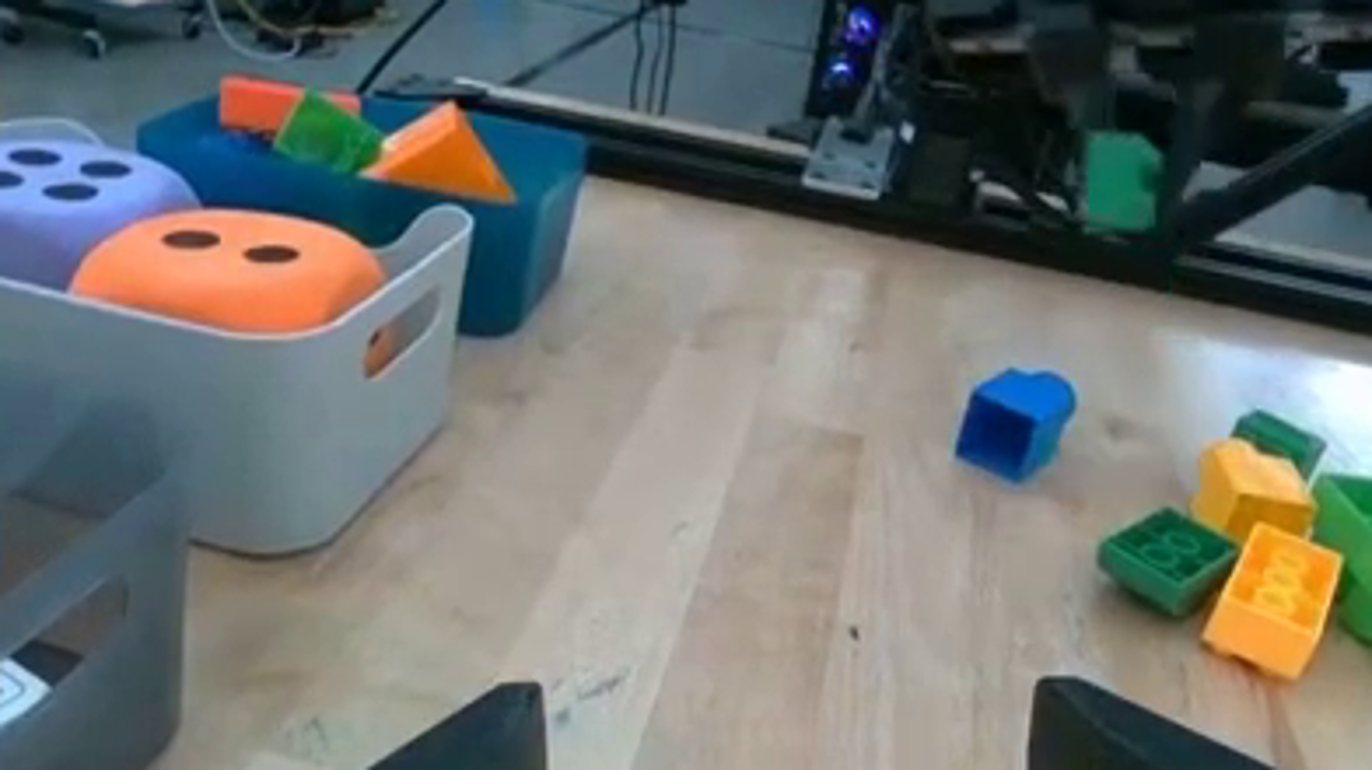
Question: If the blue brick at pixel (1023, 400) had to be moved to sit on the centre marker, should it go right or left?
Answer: left

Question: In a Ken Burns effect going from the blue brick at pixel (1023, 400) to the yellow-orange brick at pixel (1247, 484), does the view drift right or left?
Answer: right

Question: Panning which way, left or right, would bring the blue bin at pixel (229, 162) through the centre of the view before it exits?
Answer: left

